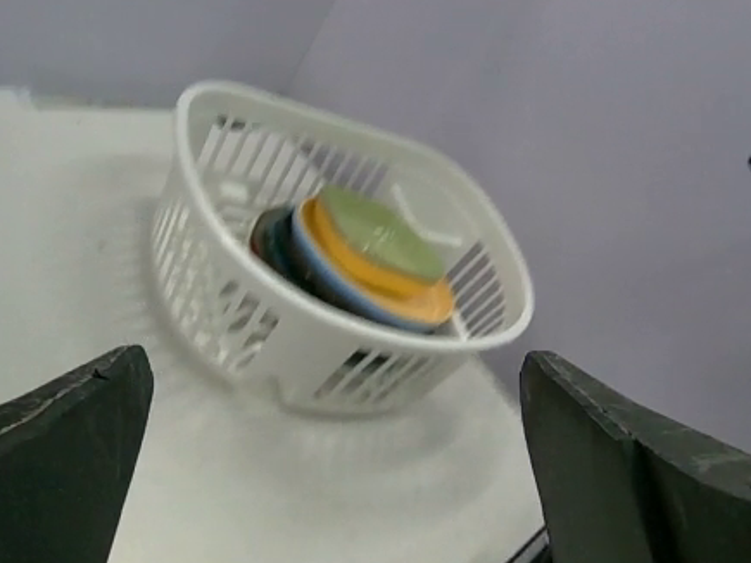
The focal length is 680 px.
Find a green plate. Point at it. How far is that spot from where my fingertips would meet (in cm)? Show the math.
Where the fingertips would meet: at (332, 364), depth ≈ 14.9 cm
Green plate: at (366, 225), depth ≈ 72.7 cm
Ahead = object depth − fingertip depth = 72.7 − 14.9 = 57.8 cm
Right of the fingertips ≈ 1.6 cm
Down from the fingertips ≈ -8.4 cm
Total distance = √(ahead² + right² + down²) = √(57.8² + 1.6² + (-8.4)²) = 58.4 cm
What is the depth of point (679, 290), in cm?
77.3
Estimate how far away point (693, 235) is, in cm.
75.2
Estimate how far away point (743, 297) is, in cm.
73.1
